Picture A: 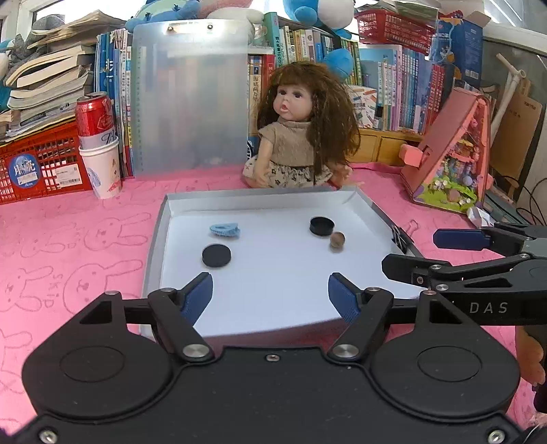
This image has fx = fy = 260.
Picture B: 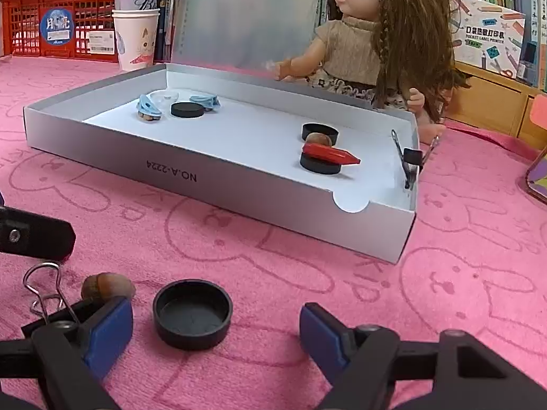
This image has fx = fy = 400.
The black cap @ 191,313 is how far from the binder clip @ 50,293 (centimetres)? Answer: 7.1 cm
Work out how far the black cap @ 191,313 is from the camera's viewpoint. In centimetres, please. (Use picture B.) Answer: 16.0 cm
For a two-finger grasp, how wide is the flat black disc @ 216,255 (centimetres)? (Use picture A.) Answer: 3.4 cm
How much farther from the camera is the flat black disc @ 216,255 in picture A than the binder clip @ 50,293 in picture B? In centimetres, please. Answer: 10.9 cm
